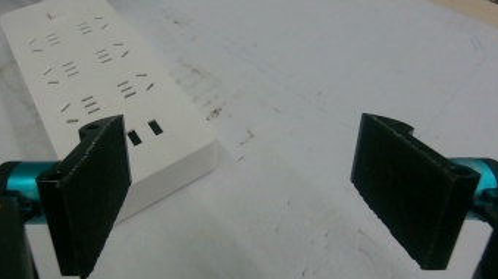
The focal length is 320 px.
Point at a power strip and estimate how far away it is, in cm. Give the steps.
Position in the image: (96, 75)
Opposite edges: (50, 137), (154, 55)
Size in the image = sqrt((154 - 50)^2 + (137 - 55)^2) = 132 px
Real size: about 9.1 cm
Depth = focal length * real size / size in the image = 320 * 9.1 / 132 = 22.1 cm
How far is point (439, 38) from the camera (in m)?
0.285
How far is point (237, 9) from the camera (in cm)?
31.9
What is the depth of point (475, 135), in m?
0.220
